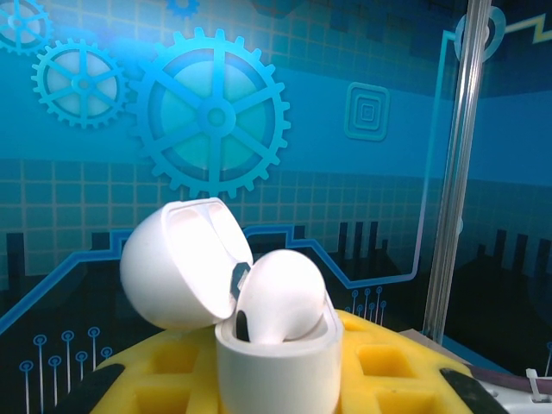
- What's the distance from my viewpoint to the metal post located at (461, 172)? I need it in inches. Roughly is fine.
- 32 inches
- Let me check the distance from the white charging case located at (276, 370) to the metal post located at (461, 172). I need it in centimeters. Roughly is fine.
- 90 centimeters
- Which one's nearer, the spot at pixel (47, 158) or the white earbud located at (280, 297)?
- the white earbud located at (280, 297)
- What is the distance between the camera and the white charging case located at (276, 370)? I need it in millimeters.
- 49 millimeters
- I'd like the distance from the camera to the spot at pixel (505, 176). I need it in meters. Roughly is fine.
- 0.74 meters
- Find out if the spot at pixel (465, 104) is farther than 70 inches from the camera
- no
